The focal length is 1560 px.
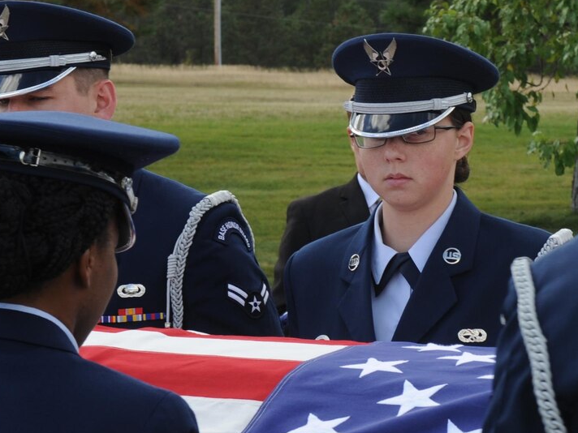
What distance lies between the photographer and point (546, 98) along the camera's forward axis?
47.0 m

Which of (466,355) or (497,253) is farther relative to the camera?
(497,253)

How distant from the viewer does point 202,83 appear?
5448 centimetres

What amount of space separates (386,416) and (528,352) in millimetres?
813

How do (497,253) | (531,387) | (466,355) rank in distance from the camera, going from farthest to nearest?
(497,253) → (466,355) → (531,387)

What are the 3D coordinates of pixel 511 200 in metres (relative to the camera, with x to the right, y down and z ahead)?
(3.43, -0.24, 23.81)

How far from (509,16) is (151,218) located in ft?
30.1

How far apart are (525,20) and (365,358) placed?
10.1 metres

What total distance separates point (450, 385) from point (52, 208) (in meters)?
0.85

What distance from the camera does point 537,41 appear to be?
13.0 m

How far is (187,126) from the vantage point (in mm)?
34810

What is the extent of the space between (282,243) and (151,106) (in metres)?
34.4

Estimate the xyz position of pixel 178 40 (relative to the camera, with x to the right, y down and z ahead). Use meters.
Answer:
(-5.41, -8.65, 77.28)

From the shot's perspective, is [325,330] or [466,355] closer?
[466,355]

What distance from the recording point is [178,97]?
149 feet

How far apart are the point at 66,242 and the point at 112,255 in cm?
14

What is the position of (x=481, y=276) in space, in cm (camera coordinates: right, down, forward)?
(50, 15, 398)

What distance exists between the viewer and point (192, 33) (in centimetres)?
7693

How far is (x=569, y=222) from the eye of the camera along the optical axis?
21.1 m

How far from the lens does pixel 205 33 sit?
76826 mm

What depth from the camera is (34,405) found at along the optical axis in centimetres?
215

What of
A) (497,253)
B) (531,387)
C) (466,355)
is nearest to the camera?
(531,387)
